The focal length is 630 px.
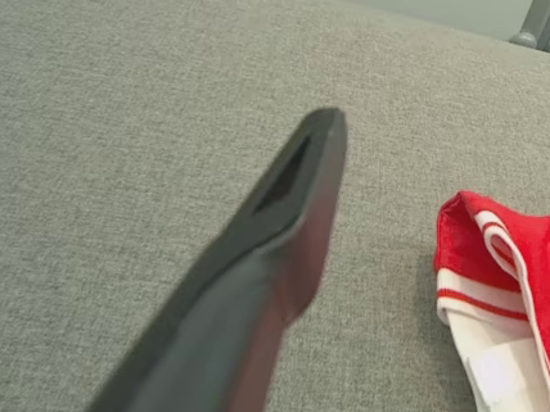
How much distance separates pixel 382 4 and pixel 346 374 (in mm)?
652

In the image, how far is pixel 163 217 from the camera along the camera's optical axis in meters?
0.270

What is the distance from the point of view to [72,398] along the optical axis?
22.0 cm

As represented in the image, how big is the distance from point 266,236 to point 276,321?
11 mm

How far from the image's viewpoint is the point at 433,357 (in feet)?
0.784

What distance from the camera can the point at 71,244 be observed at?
10.10 inches

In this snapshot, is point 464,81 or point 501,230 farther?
point 464,81

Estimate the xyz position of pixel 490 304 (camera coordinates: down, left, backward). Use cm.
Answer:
(3.9, -8.1, -23.9)

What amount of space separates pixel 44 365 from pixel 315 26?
265 millimetres

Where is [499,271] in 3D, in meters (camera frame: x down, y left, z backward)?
(0.028, -0.088, -0.247)

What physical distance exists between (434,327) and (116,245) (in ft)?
0.400

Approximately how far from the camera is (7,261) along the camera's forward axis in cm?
24.9

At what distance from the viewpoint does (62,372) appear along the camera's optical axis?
0.736ft

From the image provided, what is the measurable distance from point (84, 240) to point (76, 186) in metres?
0.028

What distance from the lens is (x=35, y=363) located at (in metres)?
0.226

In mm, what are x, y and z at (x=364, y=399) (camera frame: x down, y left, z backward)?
(66, -31, -226)

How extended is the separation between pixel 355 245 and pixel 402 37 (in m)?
0.211

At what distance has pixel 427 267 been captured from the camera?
0.876 feet

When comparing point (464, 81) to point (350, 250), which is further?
point (464, 81)

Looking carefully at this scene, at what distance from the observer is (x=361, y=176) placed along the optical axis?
11.91 inches
